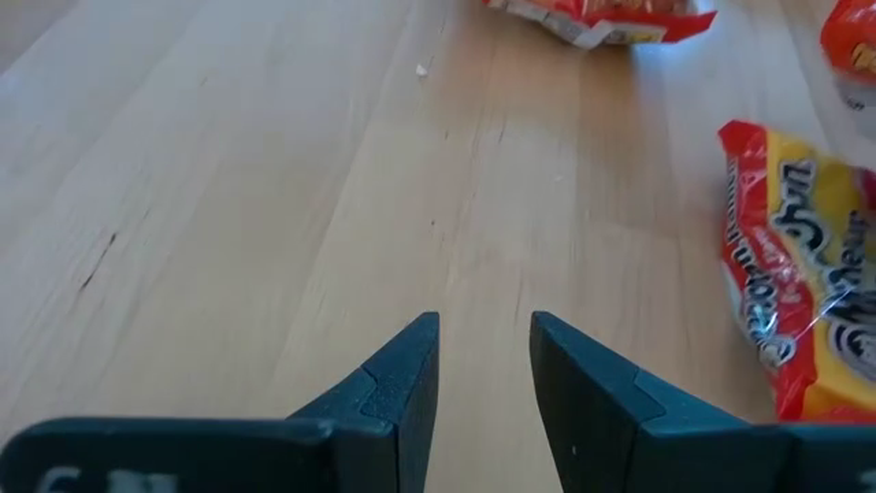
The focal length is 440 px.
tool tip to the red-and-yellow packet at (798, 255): 0.132 m.
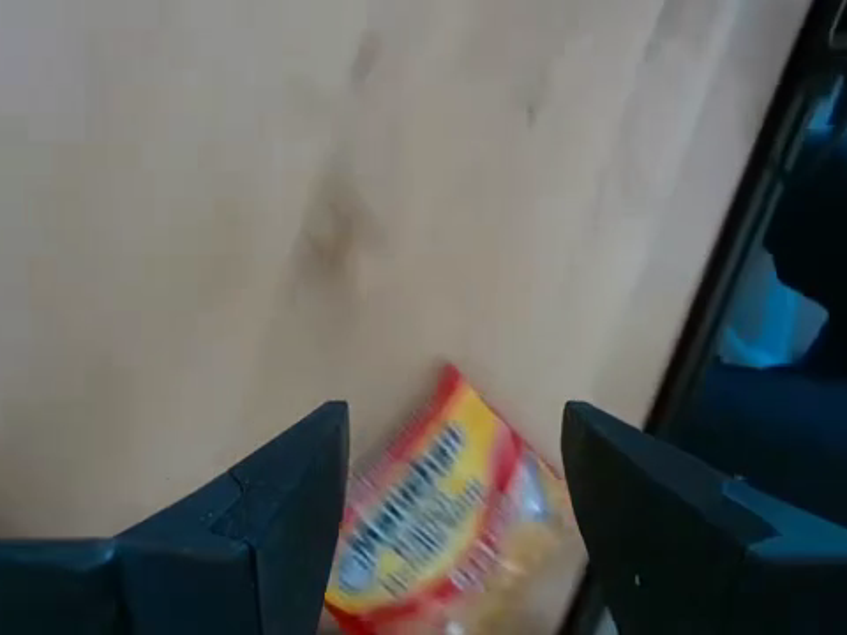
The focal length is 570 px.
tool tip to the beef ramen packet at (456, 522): 0.190 m.
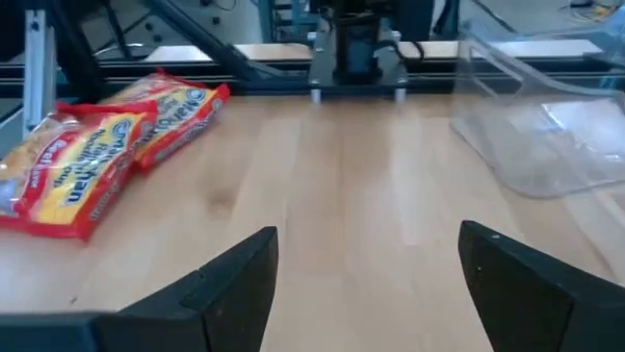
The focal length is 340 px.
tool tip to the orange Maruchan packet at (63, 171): 0.292 m.
